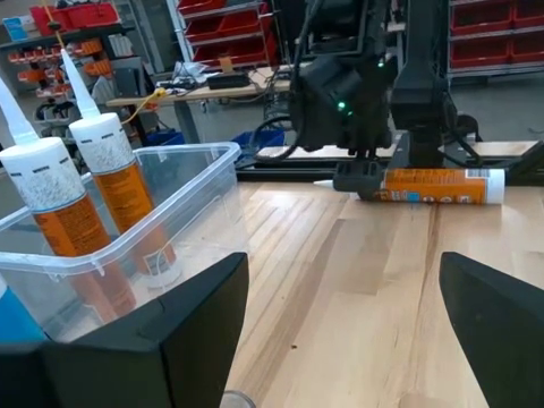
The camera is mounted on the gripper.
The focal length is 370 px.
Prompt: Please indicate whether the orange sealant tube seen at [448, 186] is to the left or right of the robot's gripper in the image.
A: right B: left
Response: A

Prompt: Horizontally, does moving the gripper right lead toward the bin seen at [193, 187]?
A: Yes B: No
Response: B

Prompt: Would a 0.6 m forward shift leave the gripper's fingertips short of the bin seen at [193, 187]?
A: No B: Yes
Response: A

